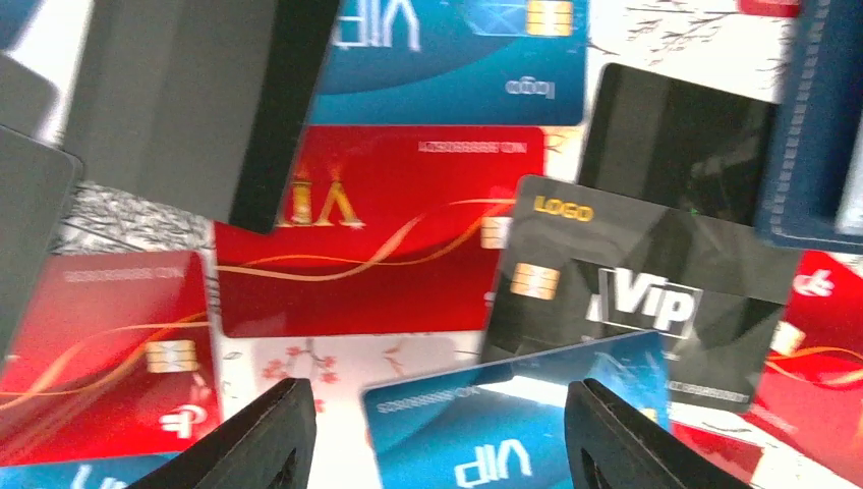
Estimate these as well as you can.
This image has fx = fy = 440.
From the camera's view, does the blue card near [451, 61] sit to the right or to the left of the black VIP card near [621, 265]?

left

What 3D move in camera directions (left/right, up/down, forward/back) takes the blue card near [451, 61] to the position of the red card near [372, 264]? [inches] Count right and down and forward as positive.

-0.8, 2.0, 0.2

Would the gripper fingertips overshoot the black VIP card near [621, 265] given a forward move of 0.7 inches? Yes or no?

no

